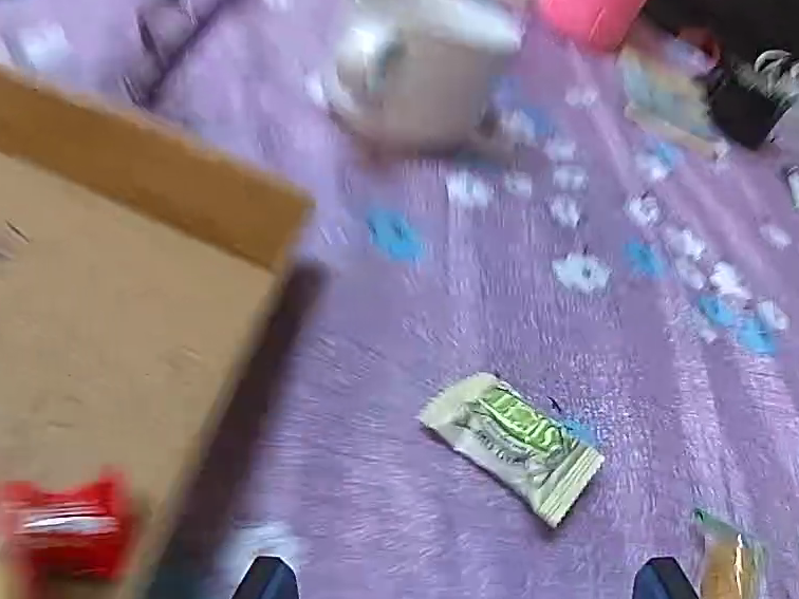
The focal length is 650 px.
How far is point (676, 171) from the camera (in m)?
0.393
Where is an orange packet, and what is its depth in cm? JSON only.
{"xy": [730, 580], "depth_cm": 21.1}
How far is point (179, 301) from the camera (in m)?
0.202
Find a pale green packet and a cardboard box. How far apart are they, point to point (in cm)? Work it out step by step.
Pale green packet: at (511, 446), depth ≈ 20.4 cm
Cardboard box: at (70, 279), depth ≈ 18.7 cm
Offset in the image plane ≈ 15.7 cm
Depth offset = 20.4 - 18.7 = 1.7 cm
Straight-line distance = √(offset in the image plane² + depth offset²) = √(15.7² + 1.7²) = 15.8 cm
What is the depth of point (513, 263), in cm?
27.8
